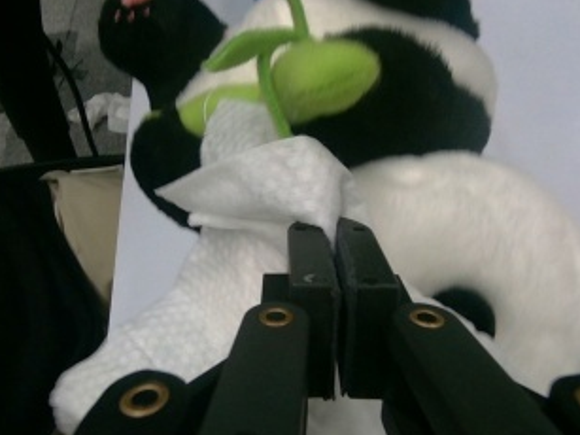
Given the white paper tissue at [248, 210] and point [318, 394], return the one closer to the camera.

point [318, 394]

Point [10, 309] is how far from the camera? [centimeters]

28.5

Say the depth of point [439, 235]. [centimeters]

11.5

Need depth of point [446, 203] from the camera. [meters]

0.115

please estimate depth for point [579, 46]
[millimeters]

307

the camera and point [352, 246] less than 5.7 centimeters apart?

no

